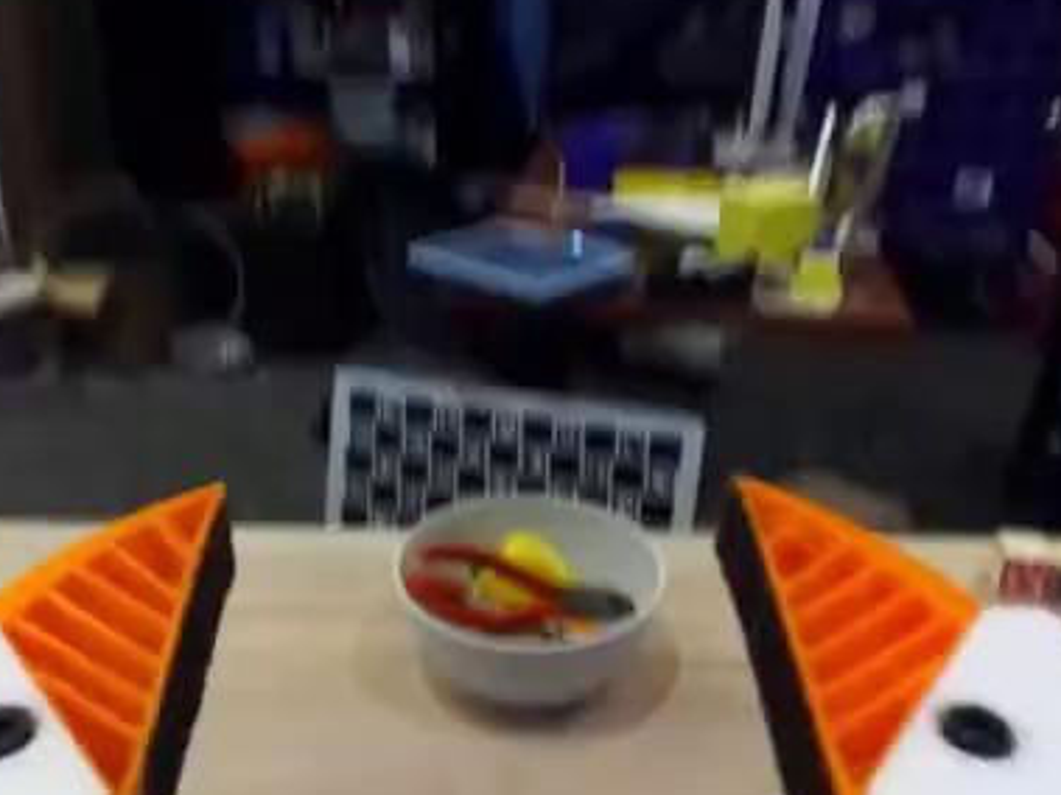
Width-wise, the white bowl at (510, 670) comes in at 144 mm.
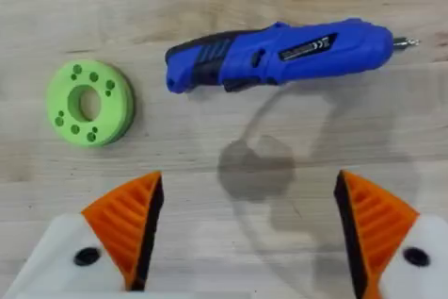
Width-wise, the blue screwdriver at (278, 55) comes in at 50 mm.
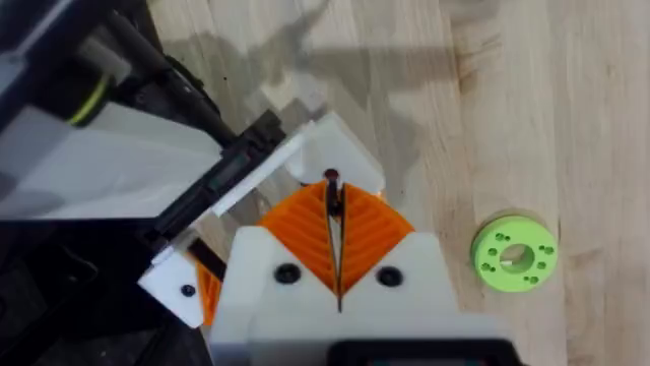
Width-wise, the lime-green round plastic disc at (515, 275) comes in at 91 mm.
